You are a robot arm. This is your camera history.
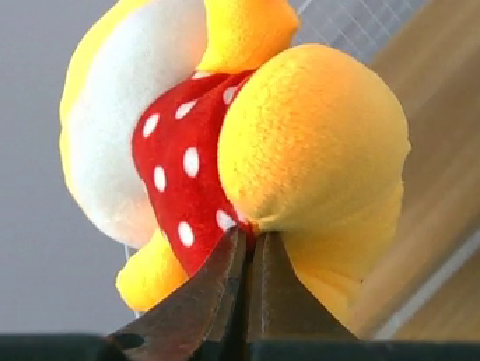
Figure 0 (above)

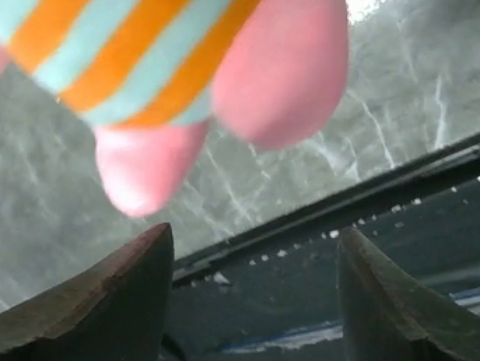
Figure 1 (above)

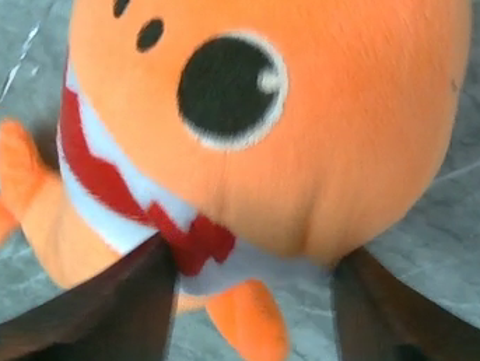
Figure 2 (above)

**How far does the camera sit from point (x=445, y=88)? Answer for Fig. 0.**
about 328 mm

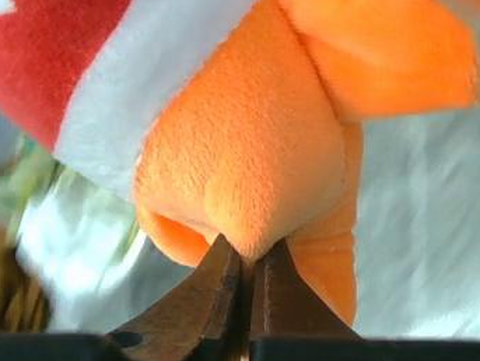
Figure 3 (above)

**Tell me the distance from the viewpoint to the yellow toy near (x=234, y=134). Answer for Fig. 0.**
about 134 mm

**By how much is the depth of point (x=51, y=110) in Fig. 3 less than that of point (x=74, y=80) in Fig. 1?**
23 mm

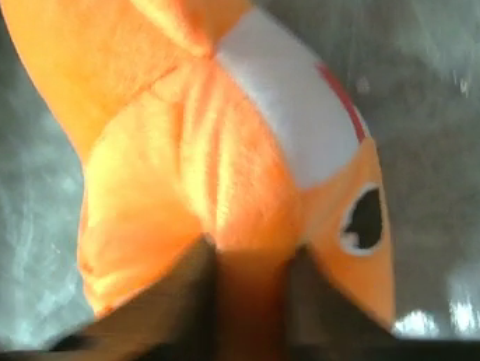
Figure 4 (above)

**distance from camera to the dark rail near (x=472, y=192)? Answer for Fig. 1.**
about 211 mm

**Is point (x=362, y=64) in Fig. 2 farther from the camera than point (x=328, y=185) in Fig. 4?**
nope

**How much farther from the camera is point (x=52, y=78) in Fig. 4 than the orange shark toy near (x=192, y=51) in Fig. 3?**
50 mm

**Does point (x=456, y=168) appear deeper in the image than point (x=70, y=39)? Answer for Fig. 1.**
yep

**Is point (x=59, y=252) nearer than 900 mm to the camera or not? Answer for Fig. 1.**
yep

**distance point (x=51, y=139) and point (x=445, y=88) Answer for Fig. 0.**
about 286 mm

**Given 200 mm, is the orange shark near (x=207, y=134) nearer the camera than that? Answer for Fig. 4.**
yep

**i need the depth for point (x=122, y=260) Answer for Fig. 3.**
about 396 mm

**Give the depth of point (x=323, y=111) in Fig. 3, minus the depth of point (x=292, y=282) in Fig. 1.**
-180 mm

